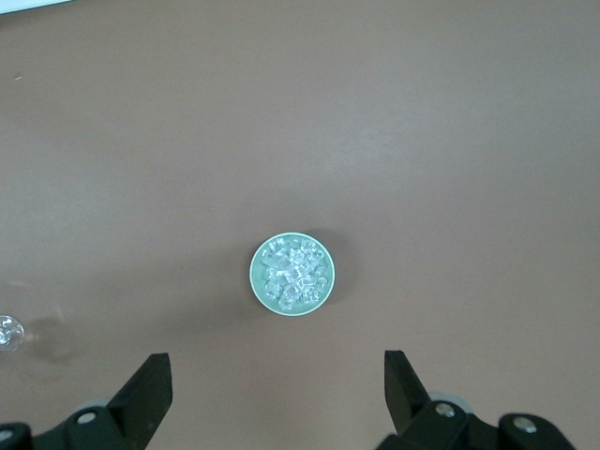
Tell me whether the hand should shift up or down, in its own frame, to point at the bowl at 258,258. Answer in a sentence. To aim directly at the bowl at 258,258, the end effector must shift, in its own frame, down.
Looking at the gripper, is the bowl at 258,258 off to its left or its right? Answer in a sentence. Relative to the gripper, the bowl at 258,258 is on the left.
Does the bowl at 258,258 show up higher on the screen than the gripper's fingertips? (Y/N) Y.
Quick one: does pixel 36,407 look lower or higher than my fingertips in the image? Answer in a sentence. Pixel 36,407 is lower in the image.
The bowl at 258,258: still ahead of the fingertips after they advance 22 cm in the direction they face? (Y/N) Y
